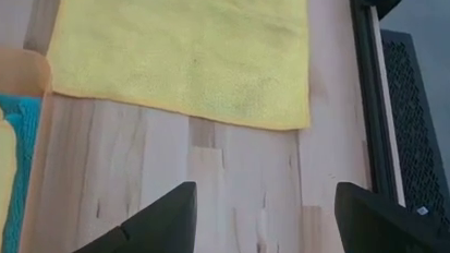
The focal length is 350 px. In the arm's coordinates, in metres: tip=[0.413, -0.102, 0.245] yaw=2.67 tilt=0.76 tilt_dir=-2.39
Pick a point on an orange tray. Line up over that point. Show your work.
Orange tray: at (8, 71)
Spot straight below the gripper: (162, 238)
Offset right in the picture ≈ -0.148 m
Offset up in the picture ≈ 0.134 m
Picture right, in the arm's axes = (cos(yaw), sin(yaw)) = (cos(2.67), sin(2.67)) = (-0.891, 0.454)
Picture up, in the arm's axes = (-sin(yaw), cos(yaw)) = (-0.454, -0.891)
Move = offset right * picture right + offset up * picture up = -0.148 * (-0.891, 0.454) + 0.134 * (-0.454, -0.891) = (0.071, -0.187) m
Goal = tip + move = (0.413, -0.102) + (0.071, -0.187) = (0.484, -0.289) m
Distance to move = sqrt(0.071^2 + (-0.187)^2) = 0.200 m
Lined up already (within 0.02 m)? 0.200 >= 0.02, so no
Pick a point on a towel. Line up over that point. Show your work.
Towel: at (180, 39)
Spot straight below the gripper: (162, 238)
Offset right in the picture ≈ 0.004 m
Offset up in the picture ≈ 0.223 m
Picture right, in the arm's axes = (cos(yaw), sin(yaw)) = (cos(2.67), sin(2.67)) = (-0.891, 0.454)
Picture up, in the arm's axes = (-sin(yaw), cos(yaw)) = (-0.454, -0.891)
Move = offset right * picture right + offset up * picture up = 0.004 * (-0.891, 0.454) + 0.223 * (-0.454, -0.891) = (-0.105, -0.197) m
Goal = tip + move = (0.413, -0.102) + (-0.105, -0.197) = (0.308, -0.299) m
Distance to move = sqrt((-0.105)^2 + (-0.197)^2) = 0.223 m
Lined up already (within 0.02 m)? 0.223 >= 0.02, so no
